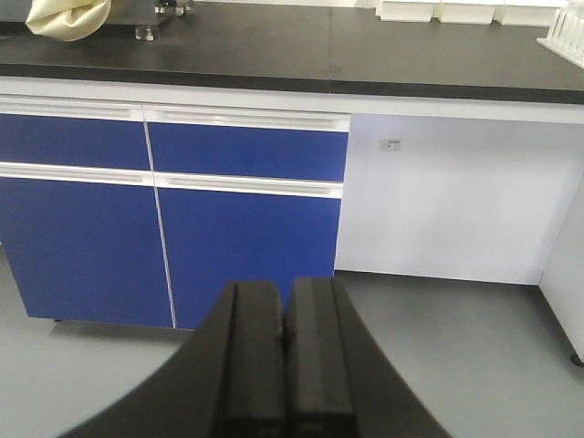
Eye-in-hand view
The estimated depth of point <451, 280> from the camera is 142 cm.
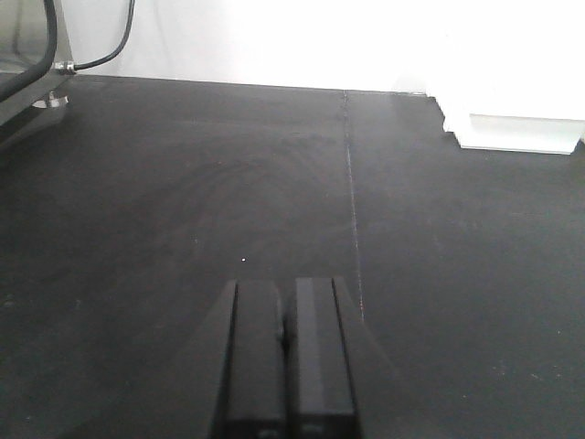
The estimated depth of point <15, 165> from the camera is 49 cm.
